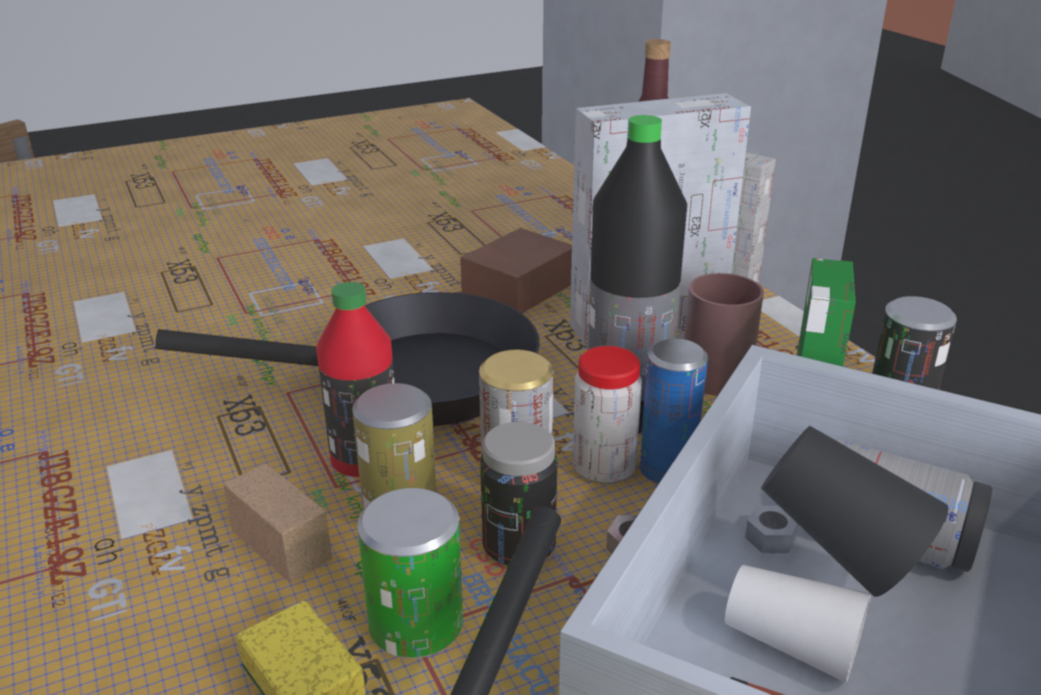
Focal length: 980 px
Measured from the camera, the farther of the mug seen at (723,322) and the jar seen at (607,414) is the mug.
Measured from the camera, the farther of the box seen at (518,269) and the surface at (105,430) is the box seen at (518,269).
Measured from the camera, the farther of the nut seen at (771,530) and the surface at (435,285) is the surface at (435,285).
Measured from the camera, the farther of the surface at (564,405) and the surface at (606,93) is the surface at (606,93).
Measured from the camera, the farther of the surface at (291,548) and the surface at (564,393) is the surface at (564,393).
